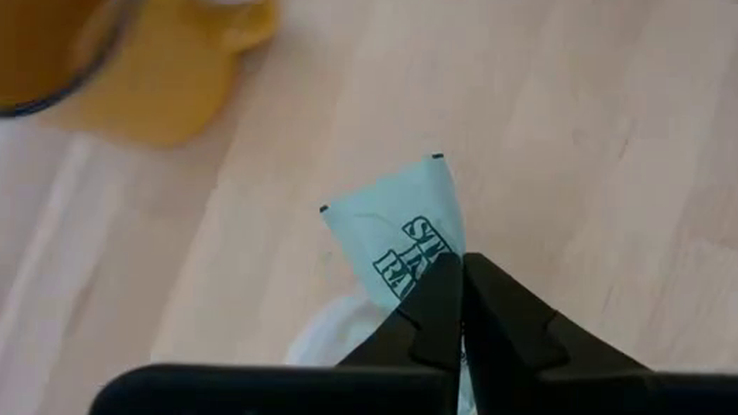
Query: Depth order question: does pixel (238,137) come after pixel (665,404) going away from the camera?
Result: Yes
Query: I want to know how far the pale green Stevia packet located at (402,230) is from pixel (59,290).
Result: Approximately 9 in
Query: Pixel (662,169) closer than pixel (457,283)?
Result: No
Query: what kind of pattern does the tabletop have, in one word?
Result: woodgrain
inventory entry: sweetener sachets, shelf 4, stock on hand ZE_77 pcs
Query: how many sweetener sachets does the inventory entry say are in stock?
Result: the entry says there are ZE_77 pcs in stock.
Query: Tell me the distance between the camera and the pale green Stevia packet located at (402,230).
Result: Approximately 5 in
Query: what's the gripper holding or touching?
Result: a pale green stevia packet
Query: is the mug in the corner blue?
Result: no, the mug is yellow.
